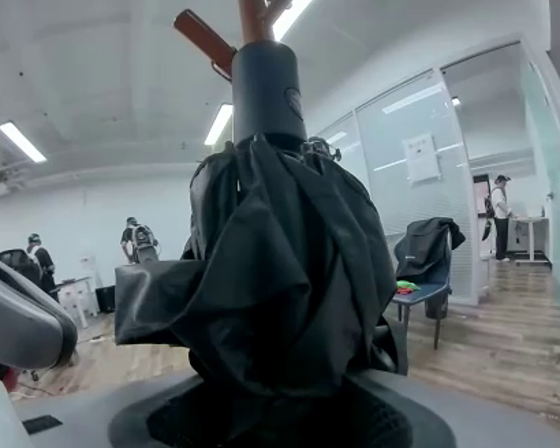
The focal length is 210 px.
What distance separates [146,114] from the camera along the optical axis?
365.6 cm

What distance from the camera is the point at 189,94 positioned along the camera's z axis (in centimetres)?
357.4

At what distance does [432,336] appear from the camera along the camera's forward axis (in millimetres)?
1208

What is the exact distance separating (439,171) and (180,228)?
4773 millimetres

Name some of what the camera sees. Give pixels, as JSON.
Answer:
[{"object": "umbrella", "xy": [268, 267]}]

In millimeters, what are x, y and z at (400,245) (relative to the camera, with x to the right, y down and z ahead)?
(912, 136, 1423)

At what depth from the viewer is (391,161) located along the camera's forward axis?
90.42 inches

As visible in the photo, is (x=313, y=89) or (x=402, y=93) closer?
(x=402, y=93)

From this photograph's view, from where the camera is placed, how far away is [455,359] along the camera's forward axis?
2.842 feet

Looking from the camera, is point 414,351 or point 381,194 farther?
point 381,194

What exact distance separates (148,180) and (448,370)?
558.2cm

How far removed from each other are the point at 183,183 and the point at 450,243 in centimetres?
499.9

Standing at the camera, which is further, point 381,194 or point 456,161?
point 381,194

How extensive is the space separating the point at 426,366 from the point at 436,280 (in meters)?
0.556

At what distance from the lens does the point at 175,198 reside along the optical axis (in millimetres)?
4536

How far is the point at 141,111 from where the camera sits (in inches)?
139.01

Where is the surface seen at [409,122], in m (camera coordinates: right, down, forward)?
(1.443, -1.204, 2.073)

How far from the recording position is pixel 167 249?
4.288 meters
